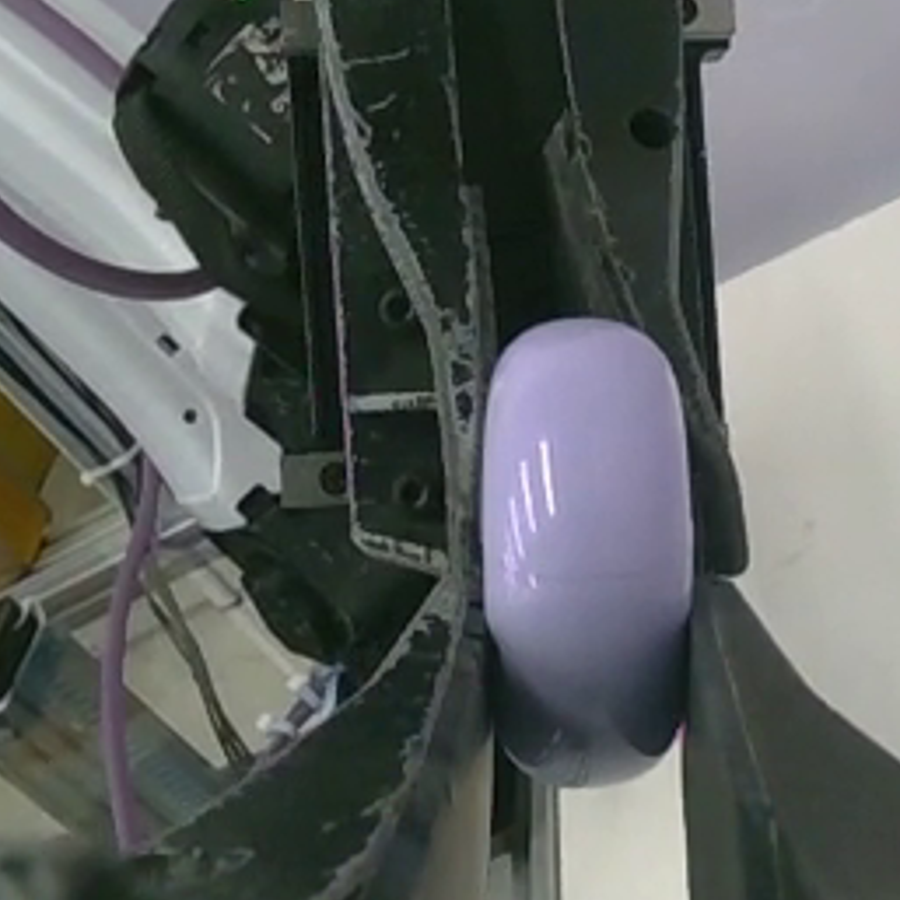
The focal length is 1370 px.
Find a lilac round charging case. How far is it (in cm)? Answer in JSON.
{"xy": [583, 478], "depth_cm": 12.8}
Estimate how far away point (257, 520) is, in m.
0.501
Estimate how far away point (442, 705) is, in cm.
10.4
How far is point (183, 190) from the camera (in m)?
0.325
